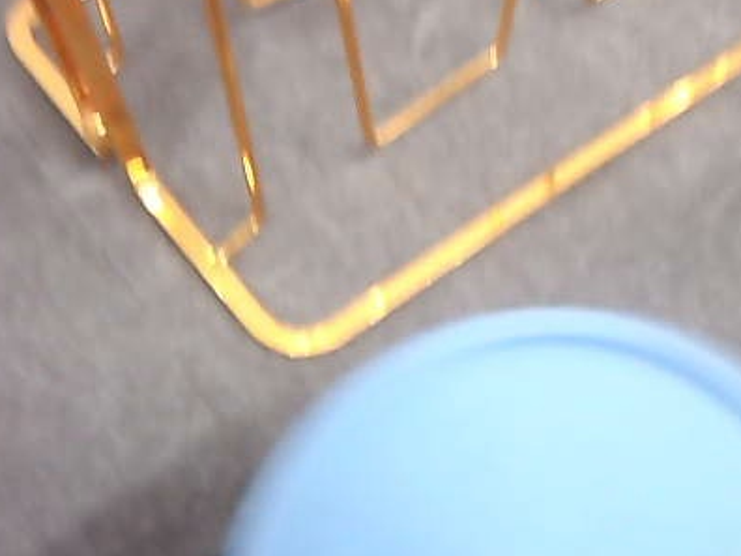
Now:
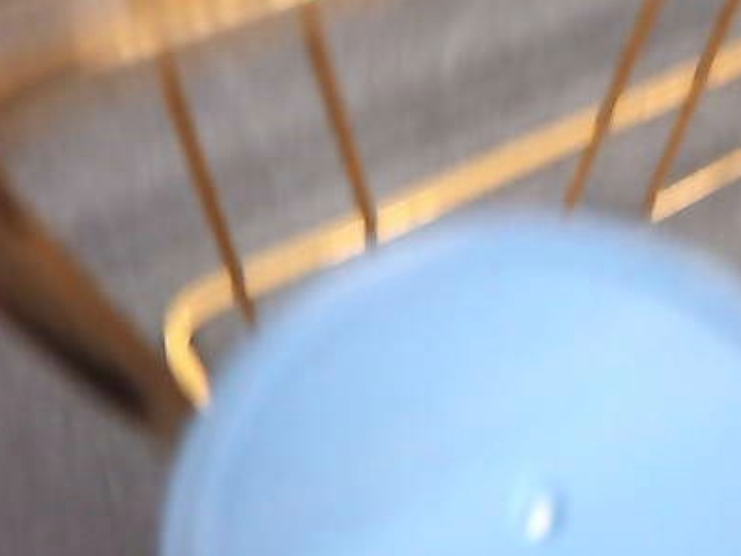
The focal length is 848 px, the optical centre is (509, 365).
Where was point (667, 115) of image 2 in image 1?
out of view
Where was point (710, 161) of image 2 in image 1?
out of view
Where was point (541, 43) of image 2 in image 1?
out of view
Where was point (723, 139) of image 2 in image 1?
out of view
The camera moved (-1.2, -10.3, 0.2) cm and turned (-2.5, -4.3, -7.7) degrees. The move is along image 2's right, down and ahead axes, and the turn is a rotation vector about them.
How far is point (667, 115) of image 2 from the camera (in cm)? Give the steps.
Same point in image 1: out of view, so can't triangulate
Estimated depth ≈ 26.4 cm
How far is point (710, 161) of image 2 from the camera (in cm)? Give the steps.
Same point in image 1: out of view, so can't triangulate
Estimated depth ≈ 25.9 cm
